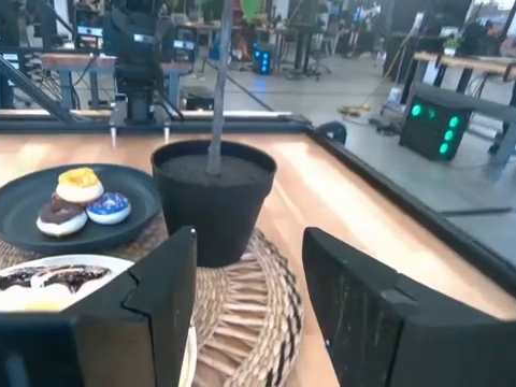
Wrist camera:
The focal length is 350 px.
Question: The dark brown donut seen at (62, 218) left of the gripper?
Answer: Yes

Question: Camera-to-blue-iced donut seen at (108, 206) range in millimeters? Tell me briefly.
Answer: Close to 394mm.

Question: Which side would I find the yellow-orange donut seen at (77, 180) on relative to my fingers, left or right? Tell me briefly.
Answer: Left, that's it.

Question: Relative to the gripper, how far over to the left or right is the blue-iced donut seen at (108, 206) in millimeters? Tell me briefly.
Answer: 129mm left, approximately.

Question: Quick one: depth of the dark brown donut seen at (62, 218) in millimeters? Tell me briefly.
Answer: Maybe 365mm.

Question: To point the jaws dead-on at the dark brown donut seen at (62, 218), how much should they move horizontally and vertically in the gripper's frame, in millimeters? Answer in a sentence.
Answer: Shift 168mm left and 99mm down.

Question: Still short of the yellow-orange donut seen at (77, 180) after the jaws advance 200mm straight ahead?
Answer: Yes

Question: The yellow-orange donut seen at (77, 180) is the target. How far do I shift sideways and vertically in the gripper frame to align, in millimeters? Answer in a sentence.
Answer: You'd move 163mm left and 70mm down.

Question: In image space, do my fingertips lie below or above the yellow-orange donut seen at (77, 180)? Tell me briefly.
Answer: In the photo, the fingertips are below the yellow-orange donut seen at (77, 180).

